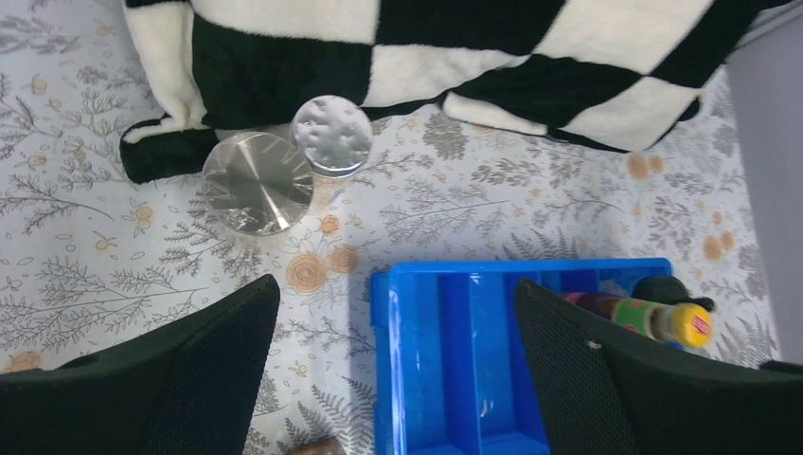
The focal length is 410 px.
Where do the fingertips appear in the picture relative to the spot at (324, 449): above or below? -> The fingertips appear above the spot at (324, 449) in the picture.
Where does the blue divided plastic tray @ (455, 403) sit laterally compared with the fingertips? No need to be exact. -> Maybe 6 cm to the right.
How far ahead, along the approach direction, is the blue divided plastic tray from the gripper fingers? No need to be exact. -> The blue divided plastic tray: 5 cm.
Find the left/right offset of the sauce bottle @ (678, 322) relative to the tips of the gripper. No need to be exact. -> Roughly 22 cm to the right.
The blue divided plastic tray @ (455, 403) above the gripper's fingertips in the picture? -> No.
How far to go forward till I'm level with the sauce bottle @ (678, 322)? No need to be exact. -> Roughly 7 cm.
